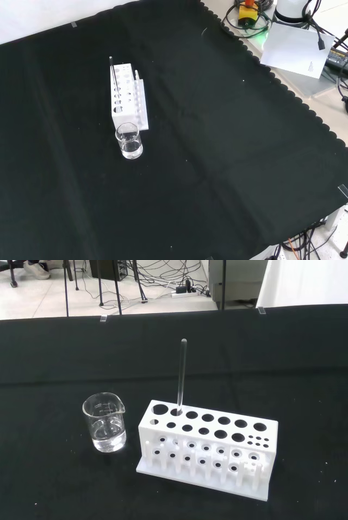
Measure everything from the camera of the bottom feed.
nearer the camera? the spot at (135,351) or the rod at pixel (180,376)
the rod at pixel (180,376)
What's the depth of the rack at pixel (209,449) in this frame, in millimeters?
557 millimeters
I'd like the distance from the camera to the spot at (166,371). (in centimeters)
82.5 centimeters
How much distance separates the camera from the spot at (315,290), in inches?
51.4 inches
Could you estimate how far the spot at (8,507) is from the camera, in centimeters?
55.3 centimeters
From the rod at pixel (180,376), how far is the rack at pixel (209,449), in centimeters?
13.6 centimeters
